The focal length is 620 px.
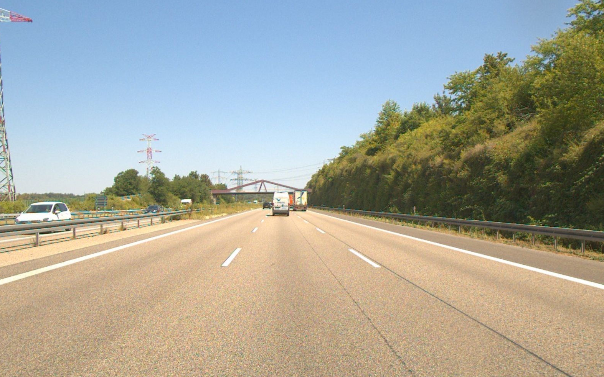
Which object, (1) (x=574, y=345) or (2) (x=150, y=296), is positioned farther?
(2) (x=150, y=296)

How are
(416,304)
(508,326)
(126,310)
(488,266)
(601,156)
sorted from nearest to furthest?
(508,326) → (126,310) → (416,304) → (488,266) → (601,156)

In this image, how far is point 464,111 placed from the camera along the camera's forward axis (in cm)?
5163

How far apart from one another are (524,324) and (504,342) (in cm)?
134

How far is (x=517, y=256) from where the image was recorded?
18.7 m

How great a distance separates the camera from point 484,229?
3069 centimetres

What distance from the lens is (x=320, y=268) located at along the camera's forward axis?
48.2ft

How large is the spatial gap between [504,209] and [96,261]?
23931 millimetres

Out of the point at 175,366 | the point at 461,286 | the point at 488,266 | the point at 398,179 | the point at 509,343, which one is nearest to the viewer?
the point at 175,366

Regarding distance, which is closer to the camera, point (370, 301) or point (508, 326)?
point (508, 326)

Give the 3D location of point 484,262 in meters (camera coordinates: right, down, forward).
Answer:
(4.93, 1.91, 16.88)

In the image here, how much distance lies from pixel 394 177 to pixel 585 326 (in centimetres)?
6124

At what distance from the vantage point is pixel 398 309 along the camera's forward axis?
9079 mm

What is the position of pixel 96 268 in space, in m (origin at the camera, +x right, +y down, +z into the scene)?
(-4.72, 1.75, 14.09)

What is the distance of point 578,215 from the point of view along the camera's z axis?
25.1 meters

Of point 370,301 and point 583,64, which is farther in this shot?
point 583,64

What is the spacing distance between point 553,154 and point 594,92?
3.13m

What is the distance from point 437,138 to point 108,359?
61256mm

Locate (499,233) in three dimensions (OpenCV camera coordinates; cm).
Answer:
(914, 199, 2884)

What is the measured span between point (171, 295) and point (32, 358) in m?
4.27

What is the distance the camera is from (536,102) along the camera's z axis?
38.4m

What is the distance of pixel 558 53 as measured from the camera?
2989 centimetres

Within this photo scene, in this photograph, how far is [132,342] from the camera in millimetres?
6795
